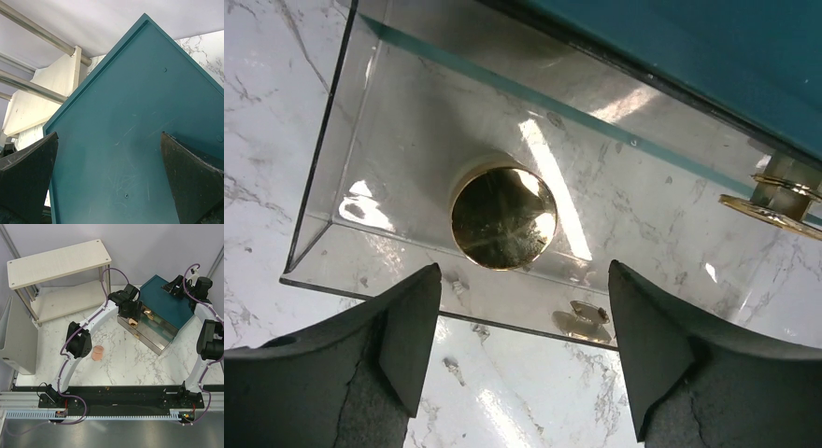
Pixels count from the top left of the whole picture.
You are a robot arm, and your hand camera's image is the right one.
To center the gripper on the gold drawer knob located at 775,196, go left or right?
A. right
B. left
A

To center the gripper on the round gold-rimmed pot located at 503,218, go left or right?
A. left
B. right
A

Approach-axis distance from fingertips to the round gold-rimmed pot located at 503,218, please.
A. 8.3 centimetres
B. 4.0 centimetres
B

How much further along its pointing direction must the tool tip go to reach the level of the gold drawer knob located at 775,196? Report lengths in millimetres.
10 millimetres.

